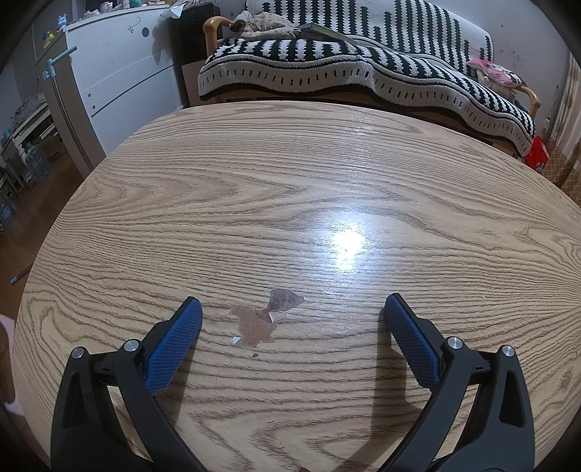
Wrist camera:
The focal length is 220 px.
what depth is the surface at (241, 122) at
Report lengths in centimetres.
24.6 cm

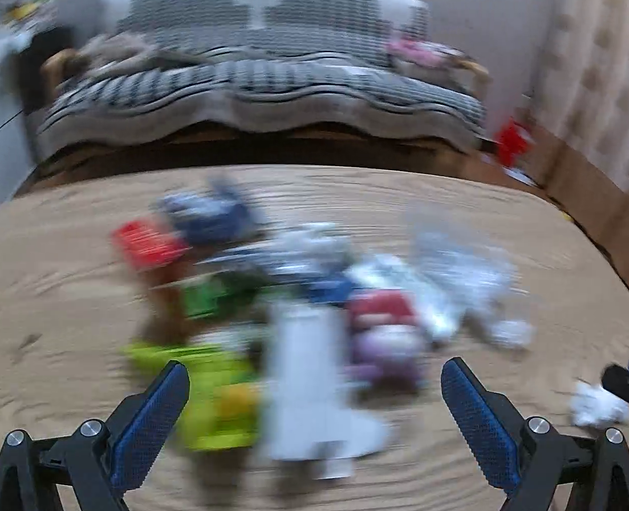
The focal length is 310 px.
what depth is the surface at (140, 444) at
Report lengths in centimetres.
6.5 cm

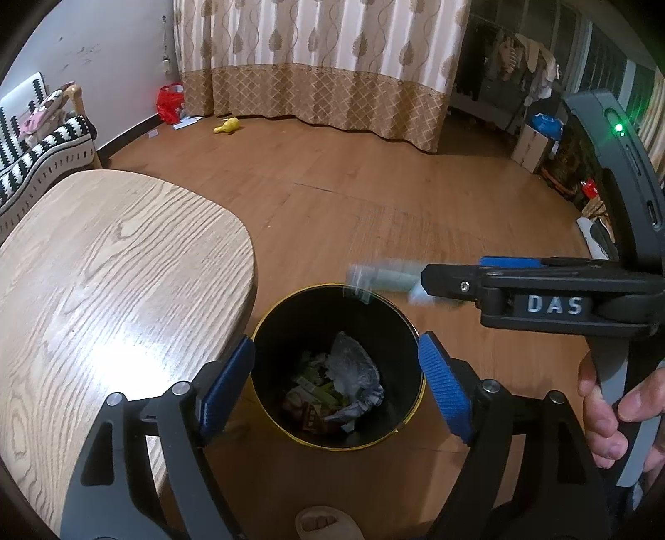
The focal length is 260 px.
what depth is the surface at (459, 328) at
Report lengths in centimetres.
66.2 cm

